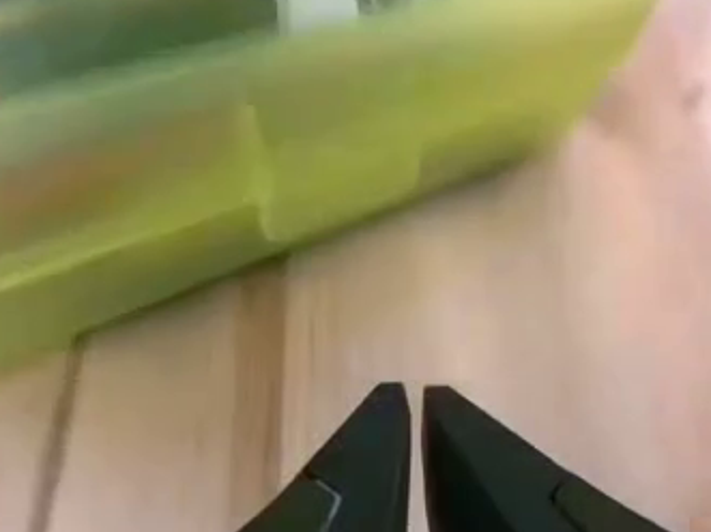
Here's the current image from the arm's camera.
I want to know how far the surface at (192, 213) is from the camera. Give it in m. Around 0.136 m.
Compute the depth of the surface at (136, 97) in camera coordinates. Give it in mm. Around 115 mm.
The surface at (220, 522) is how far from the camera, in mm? Around 129 mm.
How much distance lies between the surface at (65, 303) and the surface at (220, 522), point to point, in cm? Around 5.1 cm.
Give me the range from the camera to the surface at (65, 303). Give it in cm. Around 13.3 cm.
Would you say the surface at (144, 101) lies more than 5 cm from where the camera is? Yes.
